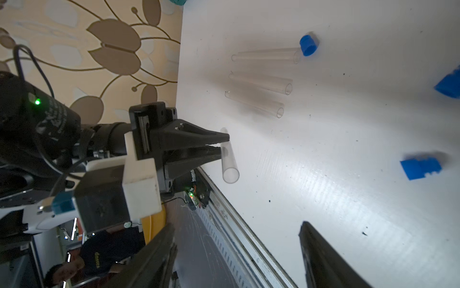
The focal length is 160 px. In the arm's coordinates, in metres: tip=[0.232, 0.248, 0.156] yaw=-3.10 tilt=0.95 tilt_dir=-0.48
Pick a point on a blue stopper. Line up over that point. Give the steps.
Blue stopper: pixel (416, 167)
Spot straight below the gripper: (333, 184)
Gap right in the picture ~ 0.064 m
Gap up in the picture ~ 0.030 m
Picture right, in the arm's axes = (cos(yaw), sin(yaw)) = (cos(-3.10), sin(-3.10)) = (-0.999, -0.042)
Picture up, in the arm's axes = (-sin(yaw), cos(yaw)) = (0.042, -0.999)
Move = gap right * picture right + gap up * picture up = 0.064 * (-0.999, -0.042) + 0.030 * (0.042, -0.999) = (-0.063, -0.033) m
Goal = tip + move = (0.232, 0.248) + (-0.063, -0.033) = (0.169, 0.215) m
Length of the move = sqrt((-0.063)**2 + (-0.033)**2) = 0.071 m
Lined up before moving (within 0.02 m)? 0.071 >= 0.02, so no
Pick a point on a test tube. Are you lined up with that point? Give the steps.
Test tube: pixel (277, 84)
Spot straight below the gripper: (333, 184)
Gap right in the picture ~ -0.079 m
Gap up in the picture ~ 0.124 m
Picture right, in the arm's axes = (cos(yaw), sin(yaw)) = (cos(-3.10), sin(-3.10)) = (-0.999, -0.042)
Picture up, in the arm's axes = (-sin(yaw), cos(yaw)) = (0.042, -0.999)
Move = gap right * picture right + gap up * picture up = -0.079 * (-0.999, -0.042) + 0.124 * (0.042, -0.999) = (0.084, -0.121) m
Goal = tip + move = (0.232, 0.248) + (0.084, -0.121) = (0.316, 0.127) m
Length of the move = sqrt(0.084**2 + (-0.121)**2) = 0.147 m
Lined up (within 0.02 m)? 0.147 >= 0.02, so no
